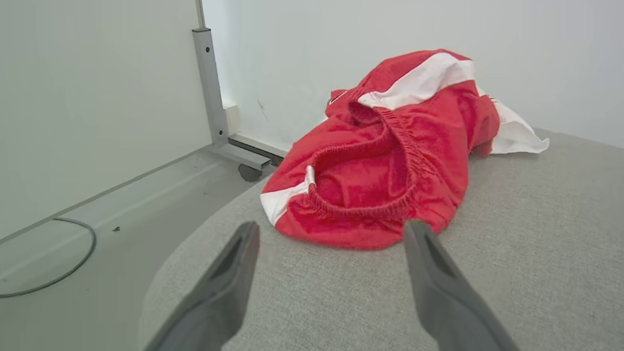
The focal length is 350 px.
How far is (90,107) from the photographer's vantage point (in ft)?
2.572

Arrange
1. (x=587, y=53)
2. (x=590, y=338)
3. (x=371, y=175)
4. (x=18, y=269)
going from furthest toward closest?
(x=18, y=269) > (x=587, y=53) > (x=371, y=175) > (x=590, y=338)

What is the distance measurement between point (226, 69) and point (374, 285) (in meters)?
0.955

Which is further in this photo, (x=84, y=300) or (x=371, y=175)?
(x=84, y=300)

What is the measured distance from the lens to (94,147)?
811mm

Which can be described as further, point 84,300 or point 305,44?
point 305,44

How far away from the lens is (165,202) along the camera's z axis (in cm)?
101.3

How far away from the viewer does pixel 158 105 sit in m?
0.920

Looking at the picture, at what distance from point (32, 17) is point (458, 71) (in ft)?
2.429

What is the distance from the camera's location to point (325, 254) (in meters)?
0.269

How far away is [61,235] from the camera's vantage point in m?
0.828

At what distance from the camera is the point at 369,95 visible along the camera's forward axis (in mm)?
336

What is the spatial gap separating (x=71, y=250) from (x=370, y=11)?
86.3cm

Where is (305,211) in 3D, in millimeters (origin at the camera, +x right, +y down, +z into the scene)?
(-4, 29, 281)

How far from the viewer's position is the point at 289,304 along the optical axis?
23.8 cm

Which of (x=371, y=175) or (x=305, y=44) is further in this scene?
(x=305, y=44)

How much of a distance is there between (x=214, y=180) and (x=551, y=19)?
92.9 cm

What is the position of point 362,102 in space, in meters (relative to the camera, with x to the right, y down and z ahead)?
(0.047, -0.066, 0.328)

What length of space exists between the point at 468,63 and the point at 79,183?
815 mm

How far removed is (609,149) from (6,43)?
0.951 metres

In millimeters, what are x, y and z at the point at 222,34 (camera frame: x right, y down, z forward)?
(-243, -387, 1032)

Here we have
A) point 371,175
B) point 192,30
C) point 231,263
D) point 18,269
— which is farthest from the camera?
point 192,30

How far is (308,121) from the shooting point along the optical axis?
0.969m
